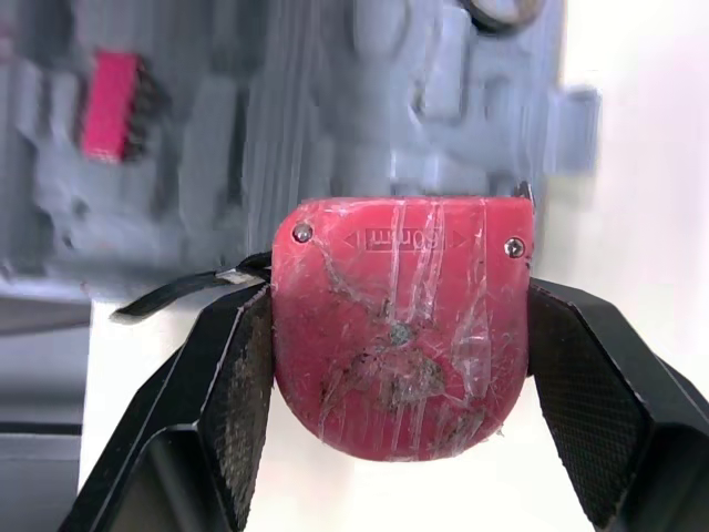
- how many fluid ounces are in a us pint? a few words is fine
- 16 fluid ounces
- Depth-wise, which is further back, point <57, 220> or the red tape measure @ <396, 330>?
- I'd go with point <57, 220>.
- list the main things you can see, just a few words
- red tape measure, black gripper fingers, grey molded case
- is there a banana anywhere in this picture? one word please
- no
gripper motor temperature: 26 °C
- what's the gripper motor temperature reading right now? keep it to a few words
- 26 °c
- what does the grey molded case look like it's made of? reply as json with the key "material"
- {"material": "plastic"}
